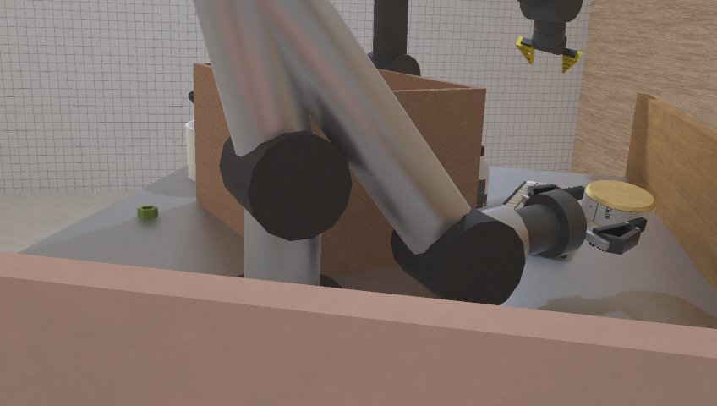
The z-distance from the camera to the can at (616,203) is 0.845m.
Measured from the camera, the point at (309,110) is 0.654m away.
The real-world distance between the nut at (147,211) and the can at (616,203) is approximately 0.649m.
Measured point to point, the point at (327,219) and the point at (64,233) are 0.487m apart.
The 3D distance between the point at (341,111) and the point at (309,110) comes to 0.034m.
